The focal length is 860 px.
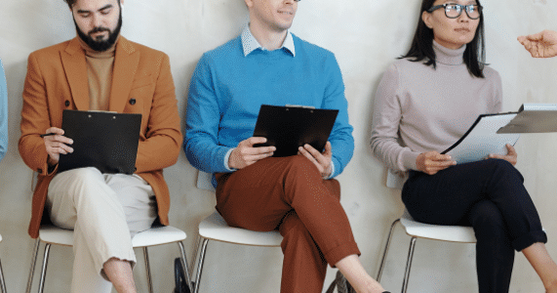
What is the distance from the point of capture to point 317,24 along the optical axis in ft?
10.7

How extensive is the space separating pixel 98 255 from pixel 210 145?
631mm

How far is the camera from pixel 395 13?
10.9ft

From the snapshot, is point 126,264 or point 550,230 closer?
point 126,264

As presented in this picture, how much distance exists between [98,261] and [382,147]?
1.20 meters

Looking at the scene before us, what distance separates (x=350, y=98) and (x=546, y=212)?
93cm

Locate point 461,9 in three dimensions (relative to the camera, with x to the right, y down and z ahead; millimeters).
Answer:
(655, -496, 3198)

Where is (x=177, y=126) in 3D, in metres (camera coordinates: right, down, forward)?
(-0.35, -0.07, 2.94)

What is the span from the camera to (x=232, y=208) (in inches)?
111

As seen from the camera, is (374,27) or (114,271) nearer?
(114,271)

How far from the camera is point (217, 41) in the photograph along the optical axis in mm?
3161

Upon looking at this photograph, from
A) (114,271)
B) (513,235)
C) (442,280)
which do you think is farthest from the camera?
(442,280)

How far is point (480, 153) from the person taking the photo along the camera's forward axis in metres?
3.01

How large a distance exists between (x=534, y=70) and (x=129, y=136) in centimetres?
175

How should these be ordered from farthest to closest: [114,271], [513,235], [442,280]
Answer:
[442,280], [513,235], [114,271]

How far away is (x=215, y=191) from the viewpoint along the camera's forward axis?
3162 mm

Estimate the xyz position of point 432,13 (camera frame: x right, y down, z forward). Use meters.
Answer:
(0.56, -0.49, 3.25)

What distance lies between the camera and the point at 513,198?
2884mm

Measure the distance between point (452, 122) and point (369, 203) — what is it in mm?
444

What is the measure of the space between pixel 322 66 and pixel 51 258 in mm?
1192

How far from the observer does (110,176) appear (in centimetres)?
275

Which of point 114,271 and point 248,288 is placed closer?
point 114,271

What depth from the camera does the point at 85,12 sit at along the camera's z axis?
108 inches
